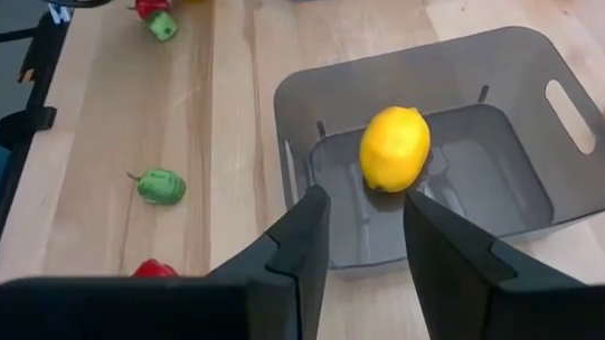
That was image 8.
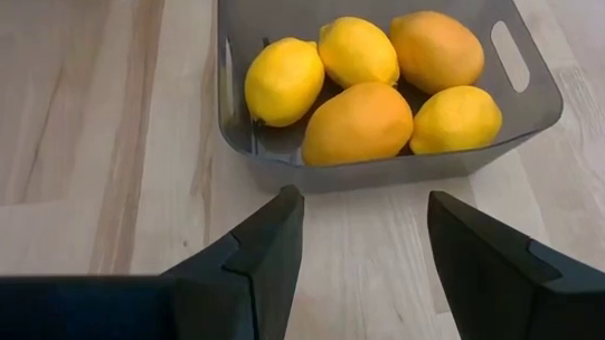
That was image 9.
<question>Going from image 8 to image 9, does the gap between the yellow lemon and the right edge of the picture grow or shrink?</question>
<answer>Grow</answer>
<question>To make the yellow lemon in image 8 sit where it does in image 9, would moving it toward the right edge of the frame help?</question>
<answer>No</answer>
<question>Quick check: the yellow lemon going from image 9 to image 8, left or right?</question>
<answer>Right</answer>
